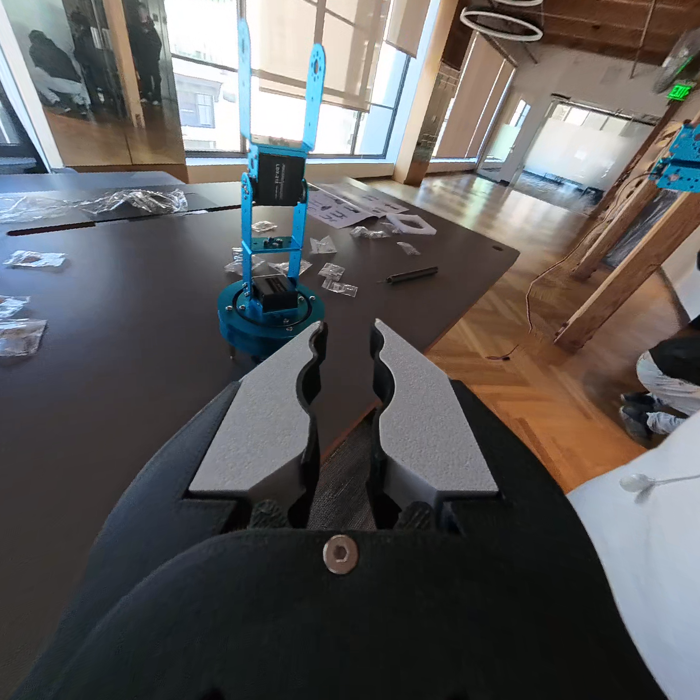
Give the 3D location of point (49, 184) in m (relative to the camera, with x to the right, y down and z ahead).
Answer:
(-1.490, -0.823, 1.458)

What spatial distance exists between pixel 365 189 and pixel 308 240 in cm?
60.0

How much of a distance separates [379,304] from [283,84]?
4.833 metres

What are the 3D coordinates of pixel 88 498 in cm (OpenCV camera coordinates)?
(-20.6, 11.7, 23.1)

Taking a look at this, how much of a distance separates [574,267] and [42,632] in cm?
596.2

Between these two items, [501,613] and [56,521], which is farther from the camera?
[56,521]

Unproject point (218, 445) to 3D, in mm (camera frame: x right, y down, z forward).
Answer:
(-33, 24, 74)

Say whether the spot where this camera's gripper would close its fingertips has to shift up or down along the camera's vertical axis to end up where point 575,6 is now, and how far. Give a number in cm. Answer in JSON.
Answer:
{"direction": "up", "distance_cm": 566.8}

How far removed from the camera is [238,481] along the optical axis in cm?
6.6

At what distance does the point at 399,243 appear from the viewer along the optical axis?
0.775 meters

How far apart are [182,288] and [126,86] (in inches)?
119.07

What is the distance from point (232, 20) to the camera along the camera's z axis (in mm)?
3066

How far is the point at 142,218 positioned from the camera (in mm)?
591

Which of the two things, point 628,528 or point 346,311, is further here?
point 346,311

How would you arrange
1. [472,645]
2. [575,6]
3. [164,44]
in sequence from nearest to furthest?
1. [472,645]
2. [164,44]
3. [575,6]

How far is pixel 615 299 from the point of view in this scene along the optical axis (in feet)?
7.567

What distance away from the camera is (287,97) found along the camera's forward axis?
400.4 cm

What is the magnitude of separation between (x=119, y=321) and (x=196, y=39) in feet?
13.719

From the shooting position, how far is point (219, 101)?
11.115 ft

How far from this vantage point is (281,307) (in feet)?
1.078

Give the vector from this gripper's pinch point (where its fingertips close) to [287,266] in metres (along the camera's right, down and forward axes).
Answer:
(-0.119, -0.144, 0.405)

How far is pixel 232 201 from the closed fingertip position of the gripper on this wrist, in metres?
0.760

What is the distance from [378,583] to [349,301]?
0.491 meters

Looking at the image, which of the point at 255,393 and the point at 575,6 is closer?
the point at 255,393

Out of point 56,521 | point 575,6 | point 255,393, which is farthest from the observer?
point 575,6

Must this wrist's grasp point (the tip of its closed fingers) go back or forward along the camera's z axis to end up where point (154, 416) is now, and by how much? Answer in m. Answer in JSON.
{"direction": "forward", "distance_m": 0.139}

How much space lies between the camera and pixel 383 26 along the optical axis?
173.46 inches
